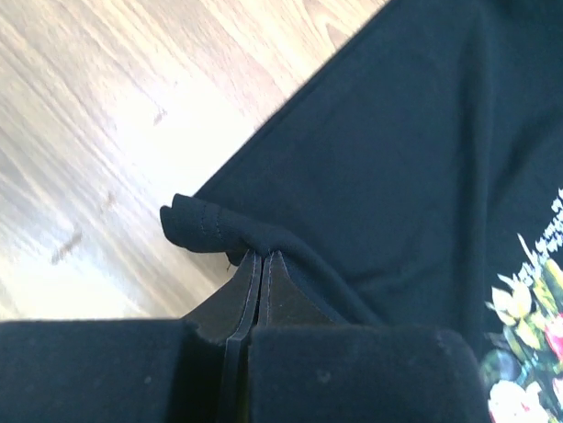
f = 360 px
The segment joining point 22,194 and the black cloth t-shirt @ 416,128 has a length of 26 cm.
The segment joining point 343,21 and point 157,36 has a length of 13 cm.
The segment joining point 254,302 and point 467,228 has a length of 23 cm.
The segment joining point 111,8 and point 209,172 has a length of 12 cm.
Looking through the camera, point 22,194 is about 20 cm away.
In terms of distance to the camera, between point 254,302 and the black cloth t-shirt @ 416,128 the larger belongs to the black cloth t-shirt @ 416,128.
